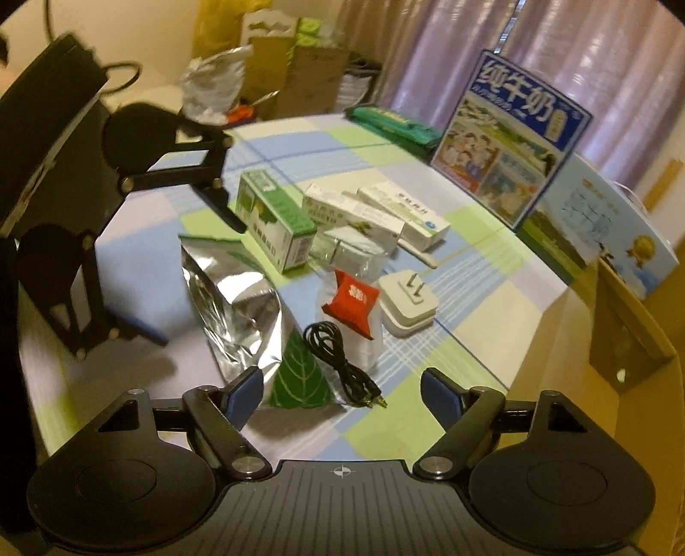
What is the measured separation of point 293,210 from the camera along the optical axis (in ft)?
1.00

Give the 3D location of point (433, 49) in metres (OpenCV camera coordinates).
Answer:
(0.441, -1.184, 1.154)

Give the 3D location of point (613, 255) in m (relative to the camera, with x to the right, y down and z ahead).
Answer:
(0.463, -0.072, 0.397)

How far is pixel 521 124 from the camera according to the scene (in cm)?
42.7

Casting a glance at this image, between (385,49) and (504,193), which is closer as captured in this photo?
(504,193)

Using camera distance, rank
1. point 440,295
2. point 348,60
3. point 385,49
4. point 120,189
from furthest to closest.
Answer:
1. point 385,49
2. point 348,60
3. point 440,295
4. point 120,189

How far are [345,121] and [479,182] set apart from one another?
313 mm

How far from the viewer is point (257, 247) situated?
33.9cm

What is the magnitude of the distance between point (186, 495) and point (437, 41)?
1.71m

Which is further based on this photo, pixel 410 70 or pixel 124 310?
pixel 410 70

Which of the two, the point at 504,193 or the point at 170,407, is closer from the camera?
the point at 170,407

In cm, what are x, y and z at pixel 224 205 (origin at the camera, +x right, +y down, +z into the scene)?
(-7.9, -6.3, 20.5)

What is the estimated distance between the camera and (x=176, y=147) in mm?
156

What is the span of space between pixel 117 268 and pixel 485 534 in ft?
1.12

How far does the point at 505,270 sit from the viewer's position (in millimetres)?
449

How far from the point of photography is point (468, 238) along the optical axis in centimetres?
47.0

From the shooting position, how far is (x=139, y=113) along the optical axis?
12.9cm

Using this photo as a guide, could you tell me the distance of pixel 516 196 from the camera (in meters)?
0.50

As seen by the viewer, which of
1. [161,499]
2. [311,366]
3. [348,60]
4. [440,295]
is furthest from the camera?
[348,60]

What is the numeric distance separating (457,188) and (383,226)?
12.07 inches

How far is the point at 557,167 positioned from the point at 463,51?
1.14 meters

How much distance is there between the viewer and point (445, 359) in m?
0.32

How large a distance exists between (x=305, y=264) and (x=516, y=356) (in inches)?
10.69
